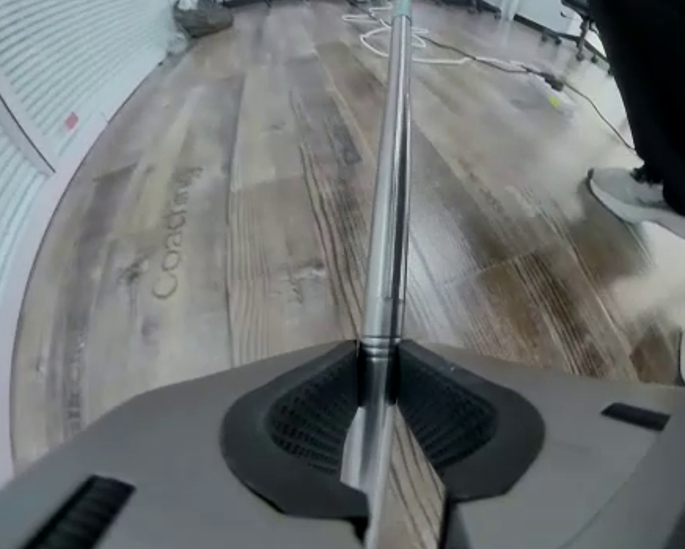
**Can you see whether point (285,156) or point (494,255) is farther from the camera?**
point (285,156)

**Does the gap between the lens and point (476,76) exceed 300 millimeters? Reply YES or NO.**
YES

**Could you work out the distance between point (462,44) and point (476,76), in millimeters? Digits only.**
350

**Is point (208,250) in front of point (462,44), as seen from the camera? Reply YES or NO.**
YES

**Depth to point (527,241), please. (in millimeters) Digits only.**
250

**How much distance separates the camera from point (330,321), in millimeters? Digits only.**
238

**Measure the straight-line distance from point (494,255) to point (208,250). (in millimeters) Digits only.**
347

